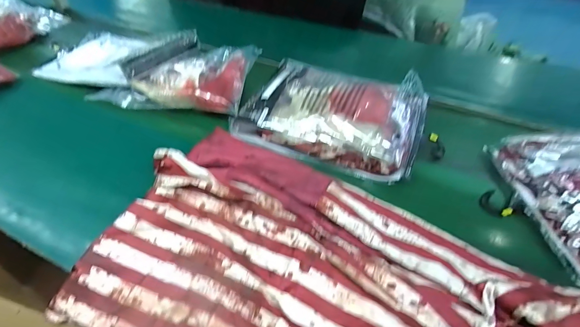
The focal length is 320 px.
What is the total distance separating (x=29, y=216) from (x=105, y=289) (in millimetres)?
256

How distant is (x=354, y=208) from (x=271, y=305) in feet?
0.694

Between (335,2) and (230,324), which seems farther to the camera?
(335,2)

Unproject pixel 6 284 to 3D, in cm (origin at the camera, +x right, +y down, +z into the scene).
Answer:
(-105.8, 45.1, 118.5)

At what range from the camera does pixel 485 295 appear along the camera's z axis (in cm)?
44.9

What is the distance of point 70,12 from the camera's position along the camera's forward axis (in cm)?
131.8

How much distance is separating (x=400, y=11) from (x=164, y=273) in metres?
1.407

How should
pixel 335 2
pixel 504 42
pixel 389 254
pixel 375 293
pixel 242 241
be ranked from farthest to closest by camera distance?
1. pixel 504 42
2. pixel 335 2
3. pixel 242 241
4. pixel 389 254
5. pixel 375 293

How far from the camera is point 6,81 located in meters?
0.869

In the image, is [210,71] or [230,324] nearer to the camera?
[230,324]

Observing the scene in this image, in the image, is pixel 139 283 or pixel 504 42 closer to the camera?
pixel 139 283

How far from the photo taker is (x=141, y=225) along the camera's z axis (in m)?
0.541

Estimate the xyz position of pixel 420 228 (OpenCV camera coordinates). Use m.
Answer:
(0.218, 0.108, 0.530)

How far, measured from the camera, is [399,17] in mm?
1412

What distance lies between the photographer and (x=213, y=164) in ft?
2.039

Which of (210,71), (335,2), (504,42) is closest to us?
(210,71)

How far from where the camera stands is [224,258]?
1.705ft

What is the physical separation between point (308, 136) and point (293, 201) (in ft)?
0.598

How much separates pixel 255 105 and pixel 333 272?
435mm

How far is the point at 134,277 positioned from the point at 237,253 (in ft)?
0.530

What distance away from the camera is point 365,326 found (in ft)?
1.373

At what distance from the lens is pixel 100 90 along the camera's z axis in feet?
2.817

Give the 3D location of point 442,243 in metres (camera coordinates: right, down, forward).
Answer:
(0.243, 0.127, 0.506)
